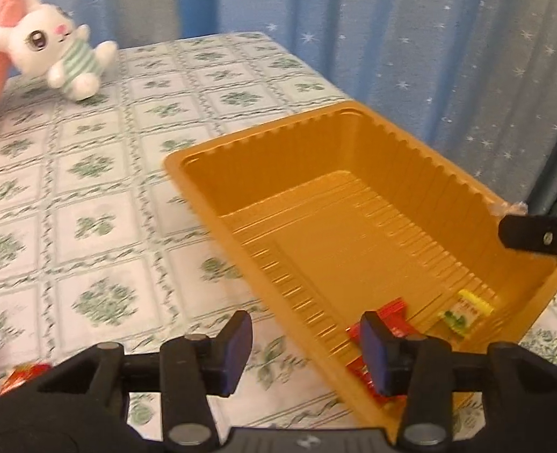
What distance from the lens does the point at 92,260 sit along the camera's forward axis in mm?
306

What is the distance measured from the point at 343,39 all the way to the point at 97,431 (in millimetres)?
883

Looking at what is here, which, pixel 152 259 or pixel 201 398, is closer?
pixel 201 398

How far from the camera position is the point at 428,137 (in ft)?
3.139

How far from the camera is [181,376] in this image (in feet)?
0.266

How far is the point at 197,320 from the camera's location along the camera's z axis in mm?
275

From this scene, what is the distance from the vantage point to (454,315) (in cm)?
27.1

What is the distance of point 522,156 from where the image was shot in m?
1.048

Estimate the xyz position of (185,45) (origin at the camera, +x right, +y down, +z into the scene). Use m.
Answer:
(-0.169, -0.318, 0.649)

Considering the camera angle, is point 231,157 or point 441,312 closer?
point 441,312

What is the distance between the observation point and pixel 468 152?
1128 mm

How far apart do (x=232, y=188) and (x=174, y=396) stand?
0.279 meters

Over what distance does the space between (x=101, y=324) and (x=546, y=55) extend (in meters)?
1.157

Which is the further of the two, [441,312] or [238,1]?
[238,1]

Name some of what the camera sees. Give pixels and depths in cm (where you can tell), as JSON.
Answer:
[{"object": "red snack packet", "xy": [385, 312]}, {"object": "patterned tablecloth", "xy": [50, 182], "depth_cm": 36.7}, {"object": "white bunny plush", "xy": [55, 49], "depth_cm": 42.7}, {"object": "small yellow-green packet", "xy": [467, 318], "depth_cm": 26.8}, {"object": "orange plastic tray", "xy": [432, 182], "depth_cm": 33.1}]

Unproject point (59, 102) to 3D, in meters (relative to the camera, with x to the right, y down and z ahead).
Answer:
(-0.314, -0.174, 0.493)

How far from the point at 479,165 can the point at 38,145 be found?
1.176m

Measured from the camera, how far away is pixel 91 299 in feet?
0.920
